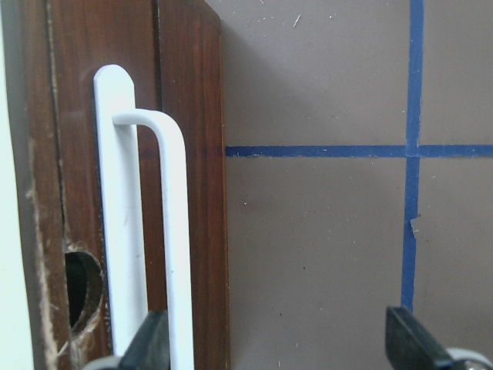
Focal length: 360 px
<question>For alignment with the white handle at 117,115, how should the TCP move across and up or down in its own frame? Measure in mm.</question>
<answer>72 mm to the left, then 90 mm up.</answer>
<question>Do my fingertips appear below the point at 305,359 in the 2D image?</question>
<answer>No.</answer>
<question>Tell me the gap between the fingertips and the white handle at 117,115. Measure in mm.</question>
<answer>116 mm.</answer>
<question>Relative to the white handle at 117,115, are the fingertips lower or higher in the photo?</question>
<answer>Lower.</answer>
